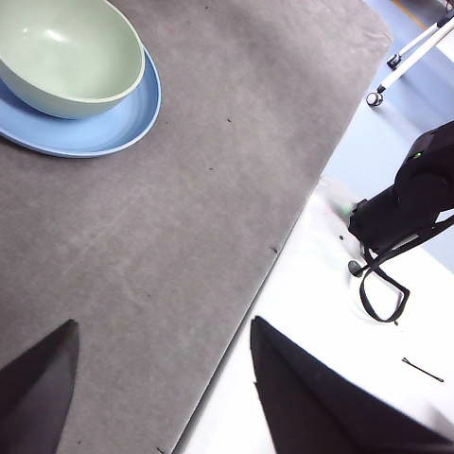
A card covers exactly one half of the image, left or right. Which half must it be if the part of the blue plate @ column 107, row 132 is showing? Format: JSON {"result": "right"}
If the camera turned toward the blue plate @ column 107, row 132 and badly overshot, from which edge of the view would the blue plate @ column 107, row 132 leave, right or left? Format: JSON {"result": "right"}
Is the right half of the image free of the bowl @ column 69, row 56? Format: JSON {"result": "yes"}
